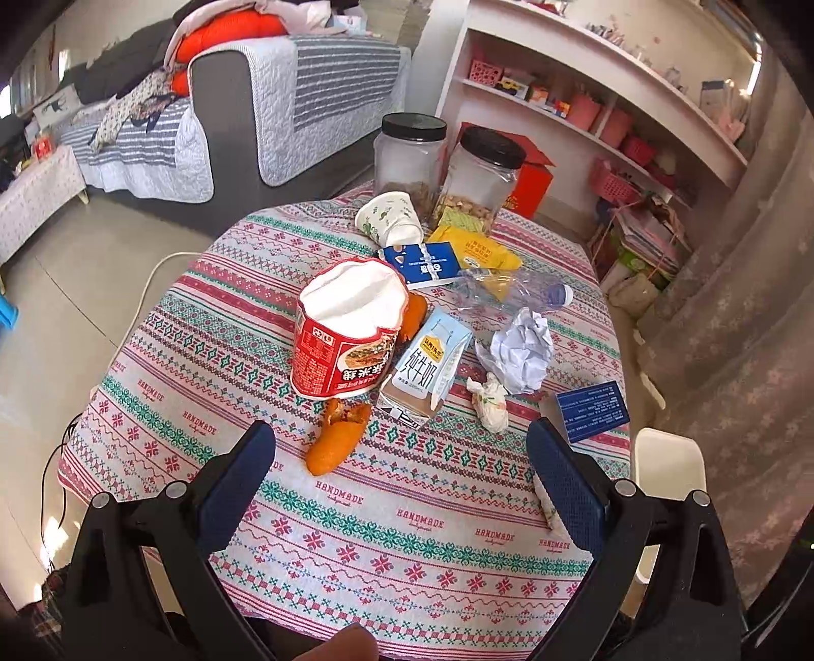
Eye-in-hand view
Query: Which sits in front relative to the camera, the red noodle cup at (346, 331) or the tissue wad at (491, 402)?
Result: The red noodle cup, it seems.
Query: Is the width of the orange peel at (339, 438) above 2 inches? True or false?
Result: False.
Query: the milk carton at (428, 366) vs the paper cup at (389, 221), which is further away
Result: The paper cup is the farther one.
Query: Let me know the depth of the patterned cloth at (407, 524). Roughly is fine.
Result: Somewhere near 22 centimeters.
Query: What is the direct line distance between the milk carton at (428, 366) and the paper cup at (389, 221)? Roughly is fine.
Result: About 19 centimeters.
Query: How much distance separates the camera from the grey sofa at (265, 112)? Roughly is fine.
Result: I'd say 40 centimeters.
